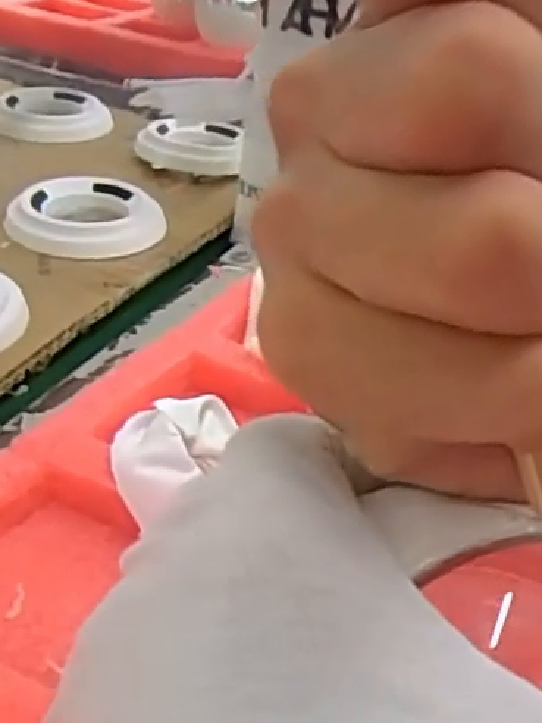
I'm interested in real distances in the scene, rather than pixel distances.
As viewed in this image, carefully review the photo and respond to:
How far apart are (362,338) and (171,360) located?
0.519 ft

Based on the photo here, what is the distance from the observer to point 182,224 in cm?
41.8

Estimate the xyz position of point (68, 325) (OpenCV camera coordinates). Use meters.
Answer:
(-0.078, -0.014, 0.331)

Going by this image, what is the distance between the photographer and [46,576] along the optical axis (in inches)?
8.16

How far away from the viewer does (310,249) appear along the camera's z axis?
0.127 metres

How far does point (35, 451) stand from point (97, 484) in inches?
0.79

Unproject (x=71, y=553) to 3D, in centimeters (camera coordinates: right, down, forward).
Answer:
(-5.1, 4.9, 21.4)

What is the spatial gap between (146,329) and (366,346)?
23.7 centimetres

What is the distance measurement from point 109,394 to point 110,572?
2.38 inches

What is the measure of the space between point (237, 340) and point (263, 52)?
0.158m

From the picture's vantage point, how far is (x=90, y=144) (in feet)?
1.640

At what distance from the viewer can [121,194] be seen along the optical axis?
1.379 feet

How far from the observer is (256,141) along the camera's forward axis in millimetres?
398

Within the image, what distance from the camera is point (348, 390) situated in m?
0.123

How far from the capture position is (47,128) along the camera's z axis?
0.495 meters

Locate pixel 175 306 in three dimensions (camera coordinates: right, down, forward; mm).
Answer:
(-41, -23, 366)

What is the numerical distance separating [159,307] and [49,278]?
0.155ft

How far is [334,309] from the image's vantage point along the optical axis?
0.124 m
